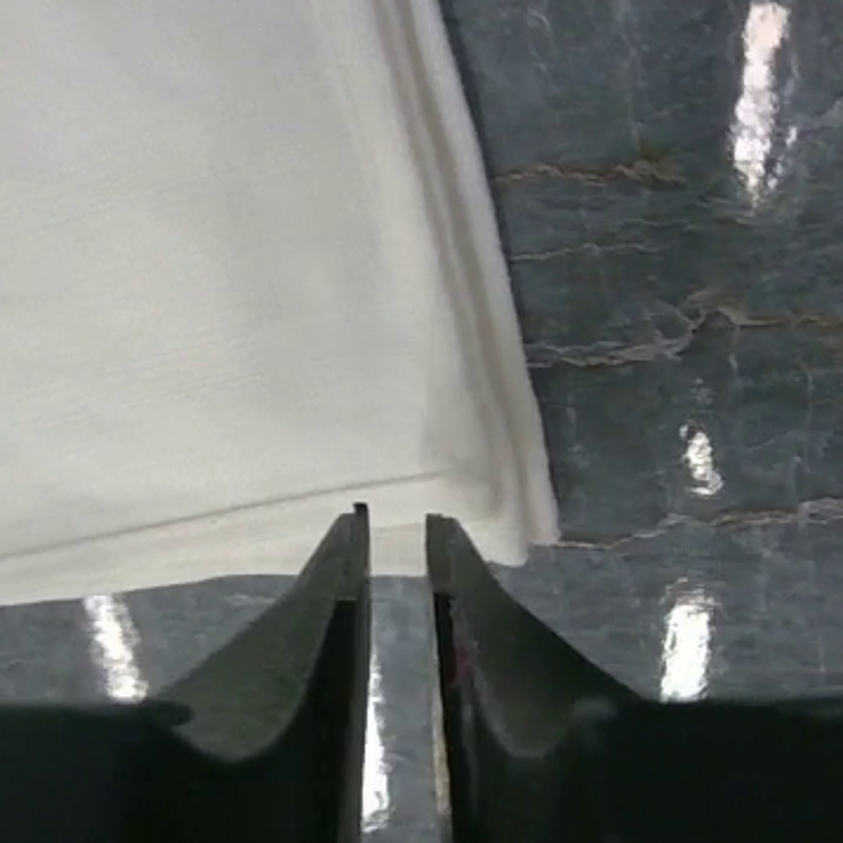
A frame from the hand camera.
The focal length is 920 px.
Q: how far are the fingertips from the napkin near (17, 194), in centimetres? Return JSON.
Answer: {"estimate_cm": 9.4}
